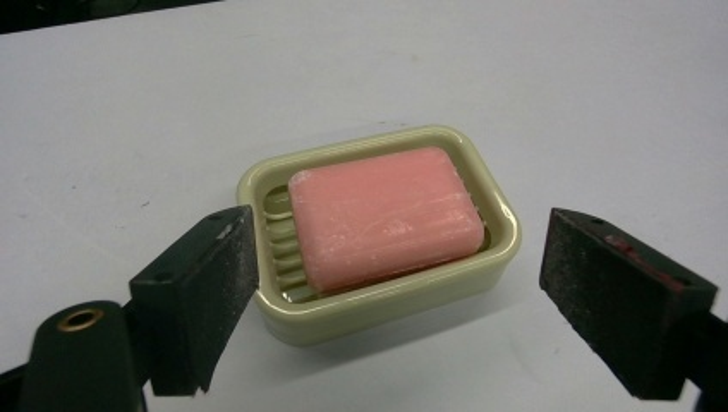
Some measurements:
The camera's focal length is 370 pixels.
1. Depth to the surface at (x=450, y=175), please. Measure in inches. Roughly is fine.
7 inches or so.
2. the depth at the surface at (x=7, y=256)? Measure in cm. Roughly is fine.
19 centimetres or so.
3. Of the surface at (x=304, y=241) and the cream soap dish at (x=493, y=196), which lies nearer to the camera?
That's the surface at (x=304, y=241).
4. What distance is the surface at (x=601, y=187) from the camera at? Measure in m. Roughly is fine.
0.22 metres, roughly.
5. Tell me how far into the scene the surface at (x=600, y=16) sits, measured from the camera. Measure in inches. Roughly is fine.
Roughly 13 inches.
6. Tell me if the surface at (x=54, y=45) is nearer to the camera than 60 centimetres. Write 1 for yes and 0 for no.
1
